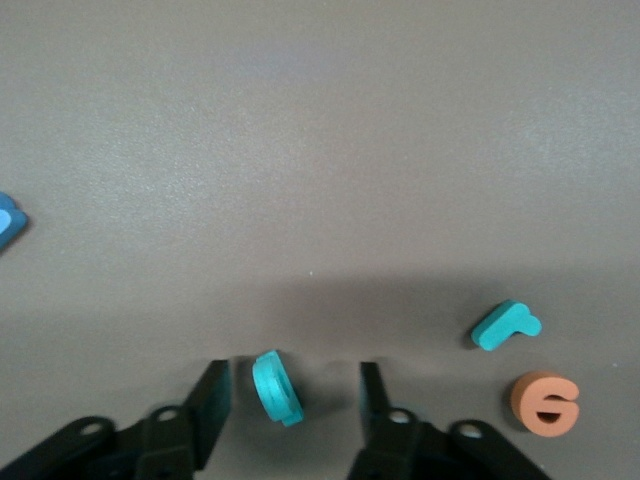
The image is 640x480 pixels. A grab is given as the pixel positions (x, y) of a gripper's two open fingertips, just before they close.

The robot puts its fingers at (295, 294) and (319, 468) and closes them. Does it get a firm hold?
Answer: No

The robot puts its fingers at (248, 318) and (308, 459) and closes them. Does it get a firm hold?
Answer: Yes

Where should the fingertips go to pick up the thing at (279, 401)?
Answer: [[244, 405], [314, 373]]

